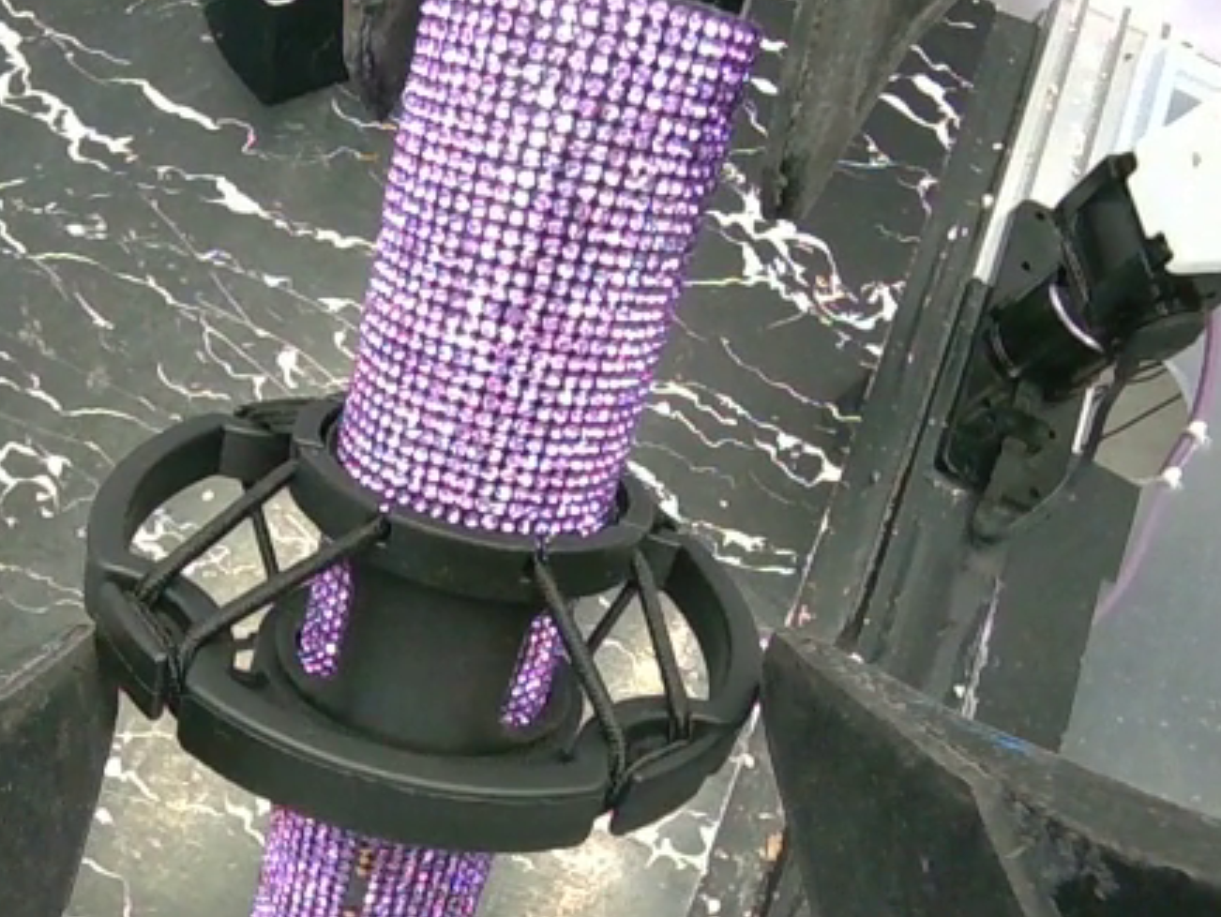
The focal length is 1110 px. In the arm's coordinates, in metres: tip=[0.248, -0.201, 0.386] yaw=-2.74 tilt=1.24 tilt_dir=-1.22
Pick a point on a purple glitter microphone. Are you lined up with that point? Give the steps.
Purple glitter microphone: at (569, 102)
Where the gripper would land if lowered straight down: (438, 655)
Offset right in the image ~ 0.006 m
Offset up in the image ~ 0.047 m
Image right, in the arm's axes = (cos(yaw), sin(yaw)) = (cos(-2.74), sin(-2.74)) = (-0.920, -0.391)
Image up, in the arm's axes = (-sin(yaw), cos(yaw)) = (0.391, -0.920)
Move = offset right * image right + offset up * image up = 0.006 * (-0.920, -0.391) + 0.047 * (0.391, -0.920) = (0.013, -0.046) m
Goal = tip + move = (0.248, -0.201) + (0.013, -0.046) = (0.261, -0.247) m
Length of the move = sqrt(0.013**2 + (-0.046)**2) = 0.048 m
Lined up (within 0.02 m)? 0.048 >= 0.02, so no
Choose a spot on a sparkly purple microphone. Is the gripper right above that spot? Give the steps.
Sparkly purple microphone: at (426, 721)
Where the gripper would land if lowered straight down: (438, 655)
Offset right in the image ~ -0.002 m
Offset up in the image ~ -0.009 m
Image right, in the arm's axes = (cos(yaw), sin(yaw)) = (cos(-2.74), sin(-2.74)) = (-0.920, -0.391)
Image up, in the arm's axes = (-sin(yaw), cos(yaw)) = (0.391, -0.920)
Move = offset right * image right + offset up * image up = -0.002 * (-0.920, -0.391) + (-0.009) * (0.391, -0.920) = (-0.002, 0.009) m
Goal = tip + move = (0.248, -0.201) + (-0.002, 0.009) = (0.246, -0.192) m
Length of the move = sqrt((-0.002)**2 + 0.009**2) = 0.009 m
Lined up (within 0.02 m)? 0.009 < 0.02, so yes
